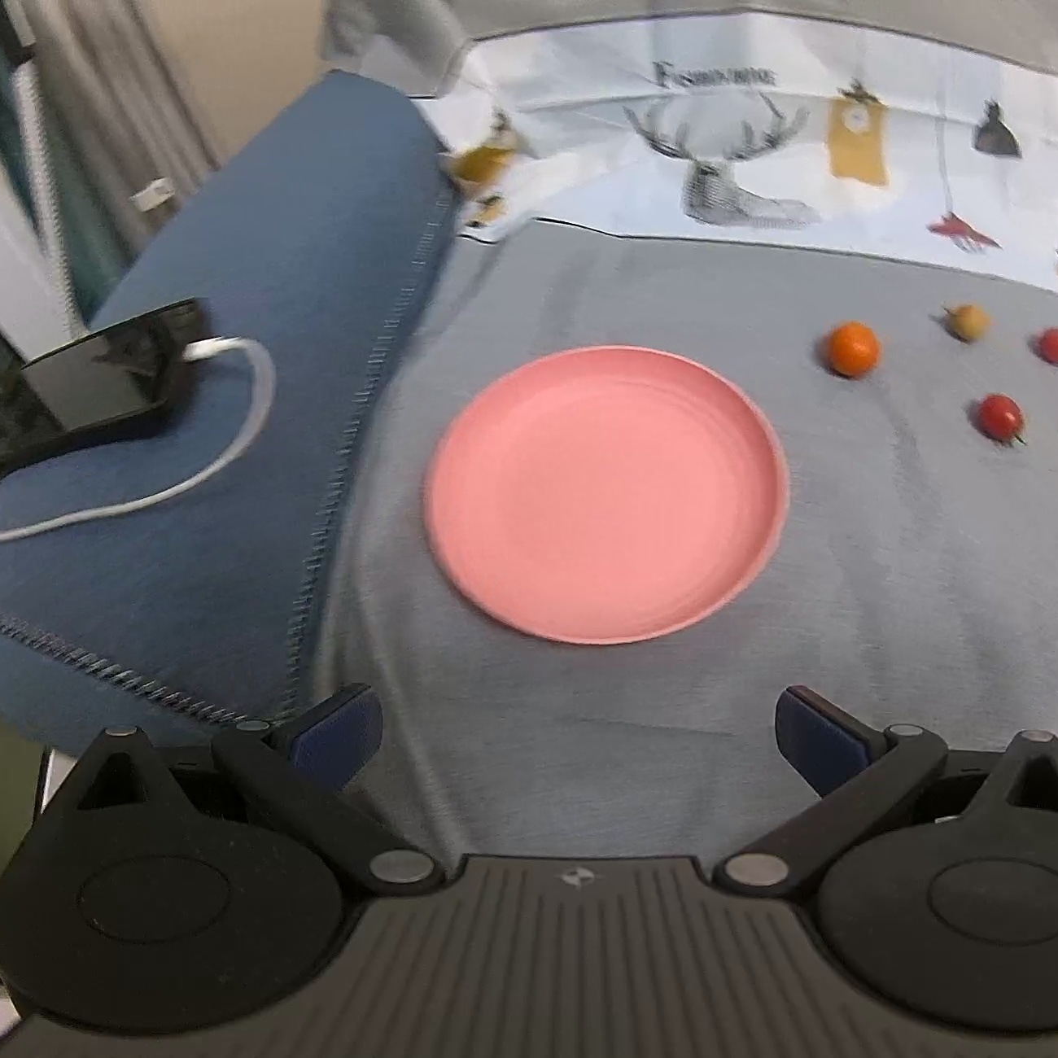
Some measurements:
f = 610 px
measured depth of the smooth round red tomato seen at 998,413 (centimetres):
33.5
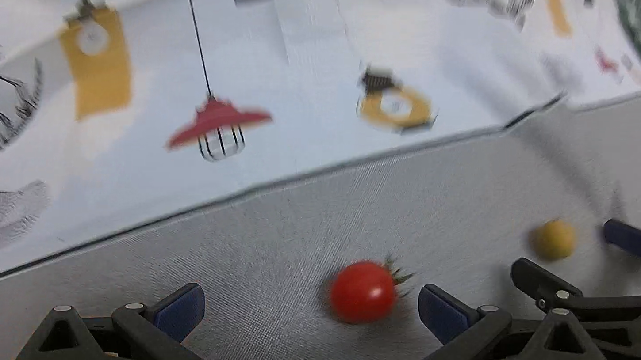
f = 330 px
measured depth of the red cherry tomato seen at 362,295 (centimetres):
14.6
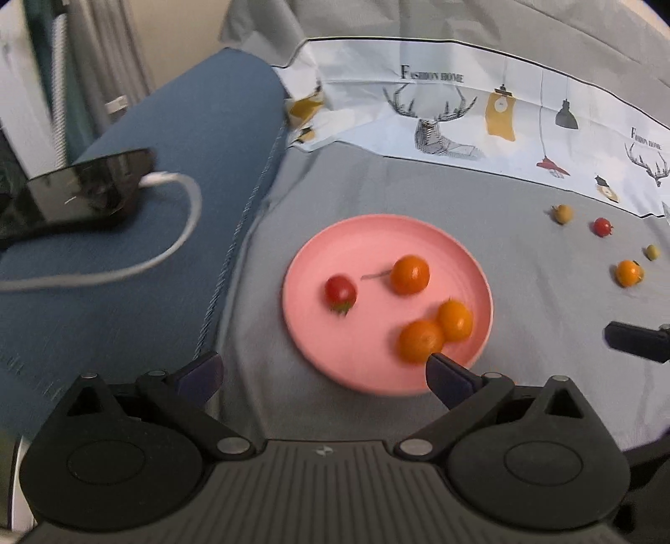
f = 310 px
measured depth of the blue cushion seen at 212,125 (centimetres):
28.6
